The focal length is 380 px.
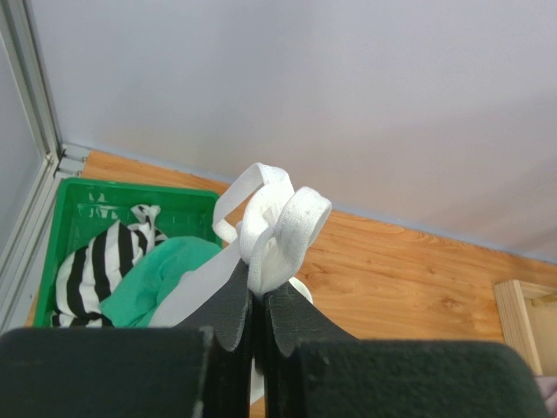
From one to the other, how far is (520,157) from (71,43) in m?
0.693

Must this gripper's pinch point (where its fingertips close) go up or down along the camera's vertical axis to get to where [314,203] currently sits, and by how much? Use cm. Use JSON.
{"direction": "up", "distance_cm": 2.2}

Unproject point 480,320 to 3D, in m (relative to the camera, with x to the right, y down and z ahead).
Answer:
(0.416, 0.231, 0.788)

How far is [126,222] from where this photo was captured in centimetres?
61.2

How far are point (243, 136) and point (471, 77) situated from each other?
332 mm

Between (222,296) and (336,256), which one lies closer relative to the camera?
(222,296)

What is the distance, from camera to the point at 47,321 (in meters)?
0.471

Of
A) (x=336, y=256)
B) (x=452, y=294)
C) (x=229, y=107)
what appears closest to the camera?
(x=229, y=107)

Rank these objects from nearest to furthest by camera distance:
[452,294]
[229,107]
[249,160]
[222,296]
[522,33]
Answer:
[222,296]
[522,33]
[229,107]
[249,160]
[452,294]

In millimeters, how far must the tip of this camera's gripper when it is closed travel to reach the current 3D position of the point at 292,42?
385

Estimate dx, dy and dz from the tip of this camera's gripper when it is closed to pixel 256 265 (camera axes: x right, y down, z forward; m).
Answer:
(0.001, -0.004, -0.040)

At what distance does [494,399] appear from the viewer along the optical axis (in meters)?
0.031

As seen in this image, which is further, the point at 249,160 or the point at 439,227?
the point at 439,227

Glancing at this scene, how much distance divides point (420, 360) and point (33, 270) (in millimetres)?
657

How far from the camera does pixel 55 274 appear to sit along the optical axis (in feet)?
1.651

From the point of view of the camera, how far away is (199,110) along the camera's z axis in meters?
0.567

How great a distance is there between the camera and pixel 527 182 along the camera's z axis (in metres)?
0.683

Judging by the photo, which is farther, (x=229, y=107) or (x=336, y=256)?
(x=336, y=256)

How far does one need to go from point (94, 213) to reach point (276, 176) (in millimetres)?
557

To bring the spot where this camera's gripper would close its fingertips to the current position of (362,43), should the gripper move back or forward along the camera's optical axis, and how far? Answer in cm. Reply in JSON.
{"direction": "forward", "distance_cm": 30.9}

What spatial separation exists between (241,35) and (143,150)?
299mm

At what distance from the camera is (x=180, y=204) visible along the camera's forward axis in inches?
24.90

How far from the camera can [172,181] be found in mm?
685

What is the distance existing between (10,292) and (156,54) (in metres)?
0.407

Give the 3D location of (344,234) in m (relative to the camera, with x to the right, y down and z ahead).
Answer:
(0.131, 0.052, 0.764)

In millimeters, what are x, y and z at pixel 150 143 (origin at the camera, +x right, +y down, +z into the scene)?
(-221, -113, 639)

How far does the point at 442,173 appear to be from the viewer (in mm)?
671
